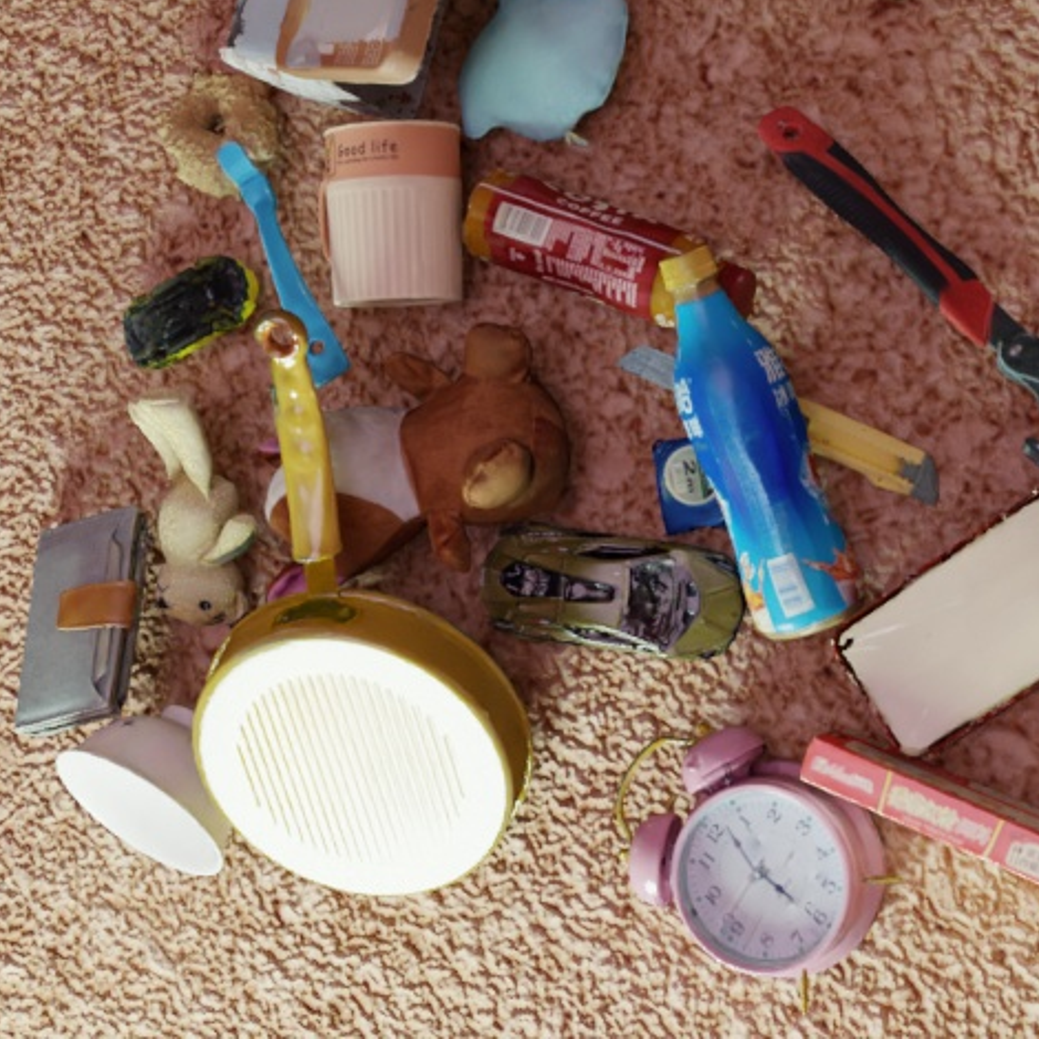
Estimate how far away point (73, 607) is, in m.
1.240
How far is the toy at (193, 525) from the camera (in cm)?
124.5
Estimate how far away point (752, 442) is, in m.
1.093
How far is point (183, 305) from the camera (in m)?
1.280
